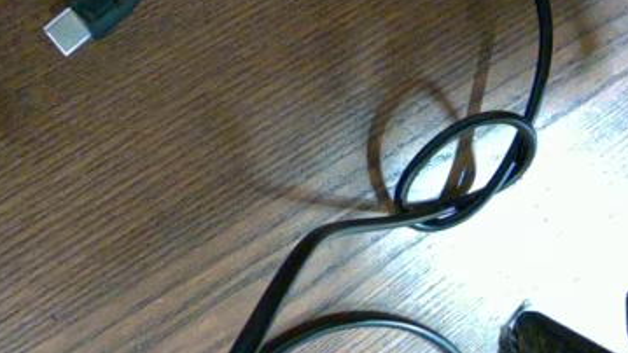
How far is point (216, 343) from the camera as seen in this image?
150 millimetres

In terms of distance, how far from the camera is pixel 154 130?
0.131 meters

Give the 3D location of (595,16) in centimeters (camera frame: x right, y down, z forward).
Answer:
(8.9, -5.1, 18.9)

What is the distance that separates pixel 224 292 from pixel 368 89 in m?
0.066

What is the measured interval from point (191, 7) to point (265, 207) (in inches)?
2.12

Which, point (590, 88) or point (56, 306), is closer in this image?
point (56, 306)

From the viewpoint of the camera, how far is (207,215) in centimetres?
14.2

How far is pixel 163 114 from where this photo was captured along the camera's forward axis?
0.132 metres

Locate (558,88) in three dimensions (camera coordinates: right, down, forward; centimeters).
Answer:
(7.7, -2.8, 18.8)

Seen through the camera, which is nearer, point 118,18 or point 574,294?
point 118,18

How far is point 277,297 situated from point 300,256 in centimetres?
1.3

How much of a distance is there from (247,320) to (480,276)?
0.257 ft

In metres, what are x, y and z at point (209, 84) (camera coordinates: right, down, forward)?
(-0.026, -0.022, 0.135)

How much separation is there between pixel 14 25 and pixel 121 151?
1.42 inches

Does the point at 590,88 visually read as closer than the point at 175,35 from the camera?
No

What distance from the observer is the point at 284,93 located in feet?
0.475

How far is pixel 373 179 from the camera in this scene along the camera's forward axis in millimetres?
163

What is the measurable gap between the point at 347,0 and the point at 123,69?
0.200 ft

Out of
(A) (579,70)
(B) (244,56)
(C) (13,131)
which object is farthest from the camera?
(A) (579,70)

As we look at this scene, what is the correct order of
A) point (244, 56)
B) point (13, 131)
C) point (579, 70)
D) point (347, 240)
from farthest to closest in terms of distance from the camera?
point (579, 70), point (347, 240), point (244, 56), point (13, 131)

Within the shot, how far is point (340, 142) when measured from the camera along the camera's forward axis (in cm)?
15.5

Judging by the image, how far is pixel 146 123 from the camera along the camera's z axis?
13.0 centimetres

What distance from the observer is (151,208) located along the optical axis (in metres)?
0.135
